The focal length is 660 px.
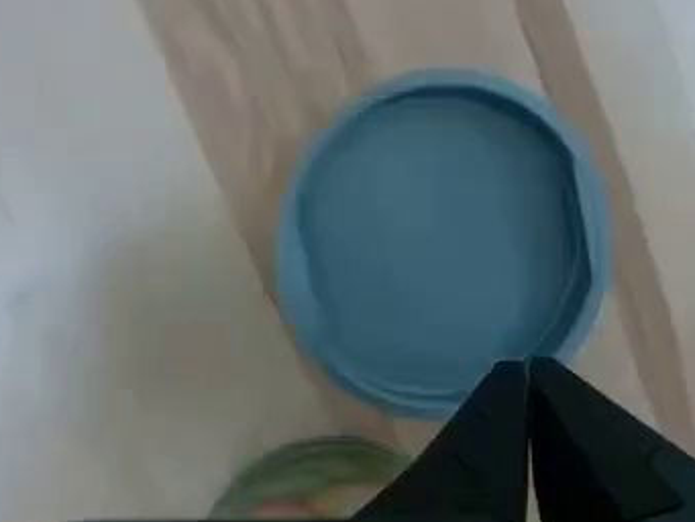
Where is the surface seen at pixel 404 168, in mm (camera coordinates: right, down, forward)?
(15, -24, 171)

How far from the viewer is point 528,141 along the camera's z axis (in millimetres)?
172

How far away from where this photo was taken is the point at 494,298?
175 millimetres

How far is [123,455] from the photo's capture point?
0.170 metres

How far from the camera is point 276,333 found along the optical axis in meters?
0.173

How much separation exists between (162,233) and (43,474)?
6.3 centimetres

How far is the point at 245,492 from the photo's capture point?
0.168 meters

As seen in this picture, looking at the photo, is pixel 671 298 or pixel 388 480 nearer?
pixel 388 480

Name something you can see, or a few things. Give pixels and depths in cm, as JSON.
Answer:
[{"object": "blue-grey-topped can", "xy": [439, 237], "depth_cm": 17.3}]

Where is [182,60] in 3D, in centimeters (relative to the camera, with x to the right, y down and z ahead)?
(-3.8, -4.7, 16.6)

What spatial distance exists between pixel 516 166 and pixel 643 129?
0.045m

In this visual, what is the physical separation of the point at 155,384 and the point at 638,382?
0.445 ft

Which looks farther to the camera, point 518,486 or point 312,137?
point 312,137

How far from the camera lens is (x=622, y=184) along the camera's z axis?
7.25 inches

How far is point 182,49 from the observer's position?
0.165 metres

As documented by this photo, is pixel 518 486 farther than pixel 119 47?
No

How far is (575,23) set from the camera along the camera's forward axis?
179mm

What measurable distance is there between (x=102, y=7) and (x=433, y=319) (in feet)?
0.351
